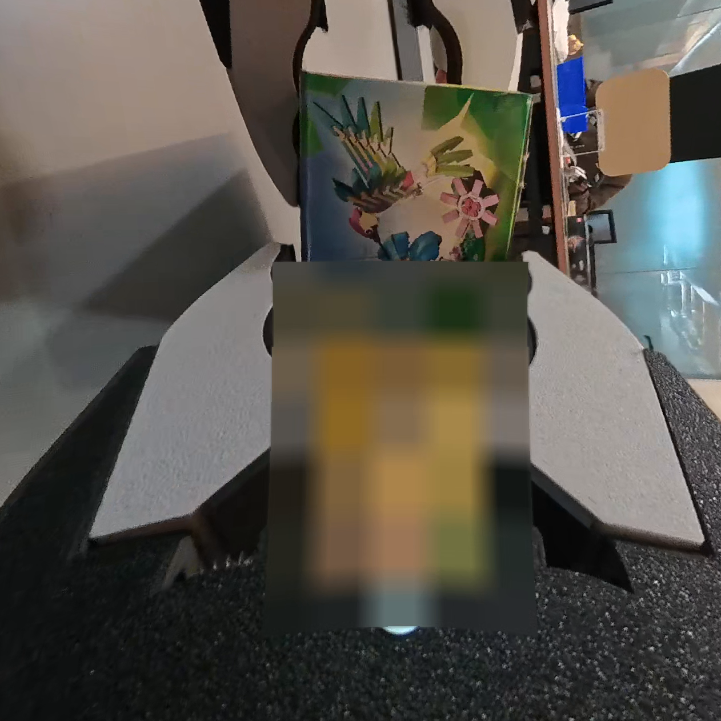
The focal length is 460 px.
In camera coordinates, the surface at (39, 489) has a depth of 73 mm.
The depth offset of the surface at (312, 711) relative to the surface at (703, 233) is -3154 mm.
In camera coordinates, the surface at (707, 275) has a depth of 3310 mm.
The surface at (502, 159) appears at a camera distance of 118 mm.
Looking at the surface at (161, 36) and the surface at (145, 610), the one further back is the surface at (161, 36).
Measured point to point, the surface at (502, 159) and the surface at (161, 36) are 265 mm apart.
